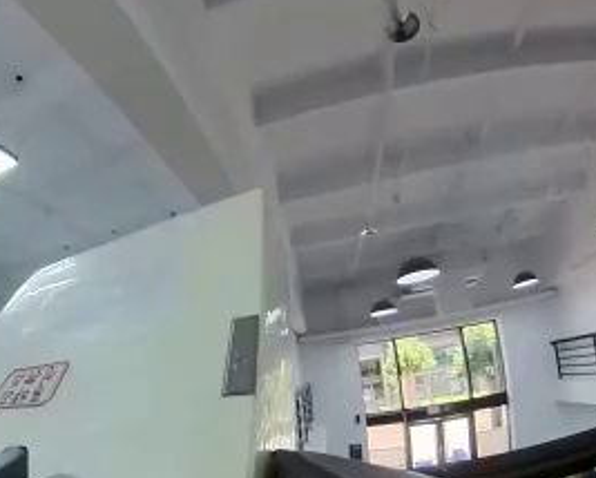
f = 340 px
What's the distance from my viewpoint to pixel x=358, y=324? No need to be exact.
784 centimetres.
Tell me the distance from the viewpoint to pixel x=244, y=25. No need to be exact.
267 centimetres.
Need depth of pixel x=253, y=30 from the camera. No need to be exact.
274 centimetres.
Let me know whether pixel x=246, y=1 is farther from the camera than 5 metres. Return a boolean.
False
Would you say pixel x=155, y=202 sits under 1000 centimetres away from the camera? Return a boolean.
True
